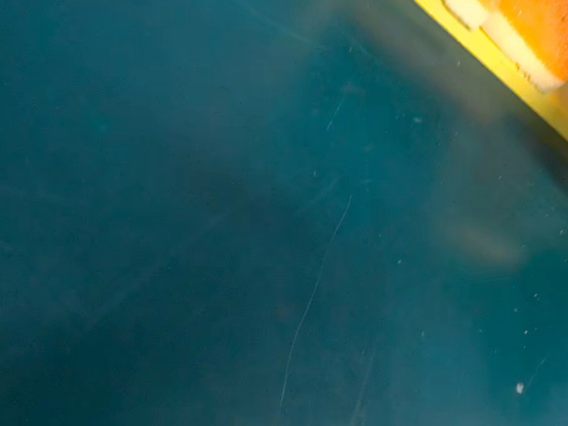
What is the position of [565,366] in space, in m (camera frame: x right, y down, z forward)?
(0.172, 0.088, 0.225)

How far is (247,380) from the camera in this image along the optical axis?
0.153 meters

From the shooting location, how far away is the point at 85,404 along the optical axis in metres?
0.134

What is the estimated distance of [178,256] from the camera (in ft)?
0.505

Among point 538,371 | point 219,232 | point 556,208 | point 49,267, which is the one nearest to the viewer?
point 49,267

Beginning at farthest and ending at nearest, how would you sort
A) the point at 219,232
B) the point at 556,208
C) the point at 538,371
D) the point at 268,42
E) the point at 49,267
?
the point at 556,208 → the point at 538,371 → the point at 268,42 → the point at 219,232 → the point at 49,267

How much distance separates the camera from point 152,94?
0.539 feet

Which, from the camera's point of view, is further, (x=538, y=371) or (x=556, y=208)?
(x=556, y=208)

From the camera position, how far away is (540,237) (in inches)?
9.51

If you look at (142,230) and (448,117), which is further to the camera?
(448,117)

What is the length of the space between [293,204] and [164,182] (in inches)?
1.93

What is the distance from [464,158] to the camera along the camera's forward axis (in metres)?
0.228

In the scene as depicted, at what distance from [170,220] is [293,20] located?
104mm

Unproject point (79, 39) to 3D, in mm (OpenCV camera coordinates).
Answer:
(-66, -54, 159)

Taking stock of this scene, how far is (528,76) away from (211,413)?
25.3cm

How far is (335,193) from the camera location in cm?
18.6

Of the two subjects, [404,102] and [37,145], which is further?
[404,102]

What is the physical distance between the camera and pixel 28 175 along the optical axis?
0.143 metres

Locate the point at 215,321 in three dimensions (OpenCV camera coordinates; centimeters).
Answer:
(-2.2, 3.6, 15.3)

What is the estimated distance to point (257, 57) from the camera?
186mm

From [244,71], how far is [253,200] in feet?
0.170

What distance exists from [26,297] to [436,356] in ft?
0.522

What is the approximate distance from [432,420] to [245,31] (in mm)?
180
